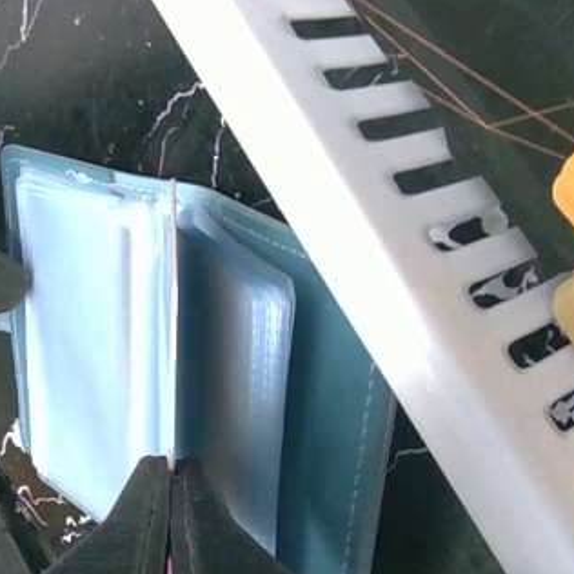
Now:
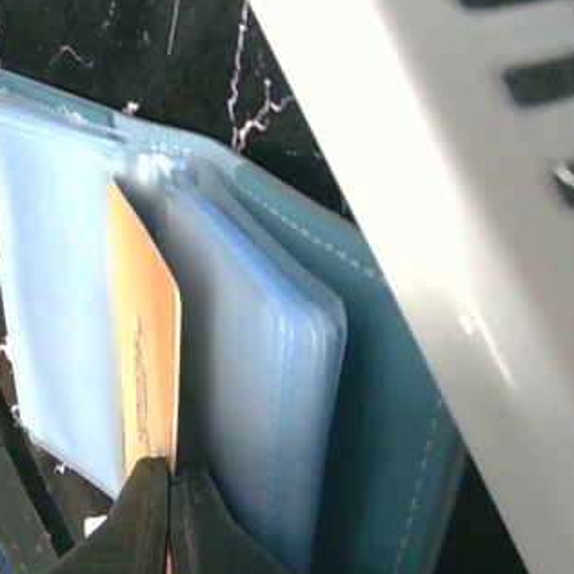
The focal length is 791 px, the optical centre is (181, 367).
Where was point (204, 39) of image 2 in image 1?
[187, 166]
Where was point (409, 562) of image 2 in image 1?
[375, 549]
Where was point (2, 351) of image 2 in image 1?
[10, 438]
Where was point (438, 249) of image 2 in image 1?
[365, 277]
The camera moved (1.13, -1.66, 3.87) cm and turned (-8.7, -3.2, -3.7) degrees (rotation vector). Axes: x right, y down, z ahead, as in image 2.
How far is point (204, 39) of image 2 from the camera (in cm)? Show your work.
In image 1: (187, 166)
Lens distortion: small
Corrected for the turn = (187, 166) rotated by (8.7, 3.2, 3.7) degrees = (250, 34)
Parallax in x = 250 - 204 = 46 px
Pixels from centre = 250 - 181 = 69 px
Depth = (focal length × move right - pixels from centre × move ahead) / parallax = (791 × 1.13 - 69 × 3.87) / 46 = (893.83 - 267.03) / 46 = 626.8 / 46 = 13.6 cm
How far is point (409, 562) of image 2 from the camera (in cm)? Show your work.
In image 1: (375, 549)
Lens distortion: small
Corrected for the turn = (375, 549) rotated by (8.7, 3.2, 3.7) degrees = (409, 441)
Parallax in y = 441 - 562 = -121 px
Pixels from centre = 441 - 367 = 74 px
Depth = (focal length × move down - pixels from centre × move ahead) / parallax = (791 × (-1.66) - 74 × 3.87) / (-121) = (-1313.06 - 286.38) / (-121) = -1599.44 / (-121) = 13.2 cm
